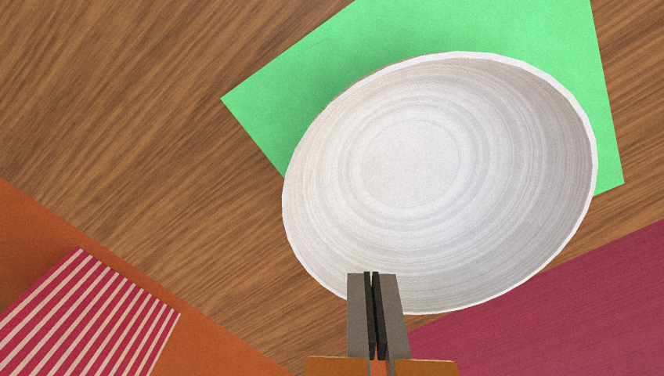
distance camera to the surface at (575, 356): 513mm.
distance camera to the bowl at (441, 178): 271mm.
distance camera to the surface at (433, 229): 285mm.
